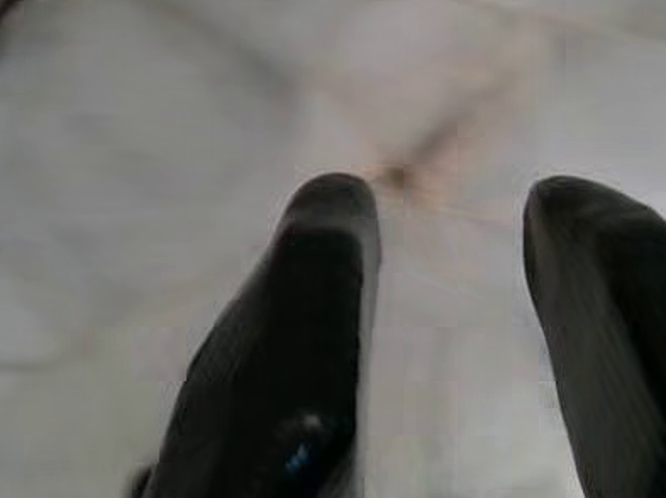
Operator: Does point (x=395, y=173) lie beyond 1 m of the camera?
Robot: nope
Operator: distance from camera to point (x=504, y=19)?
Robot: 0.764 m
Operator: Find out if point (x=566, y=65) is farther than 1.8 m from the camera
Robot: nope
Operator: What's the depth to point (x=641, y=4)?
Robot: 0.752 m
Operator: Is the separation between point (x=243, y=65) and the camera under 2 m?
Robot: yep
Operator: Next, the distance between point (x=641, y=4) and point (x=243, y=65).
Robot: 0.473 m
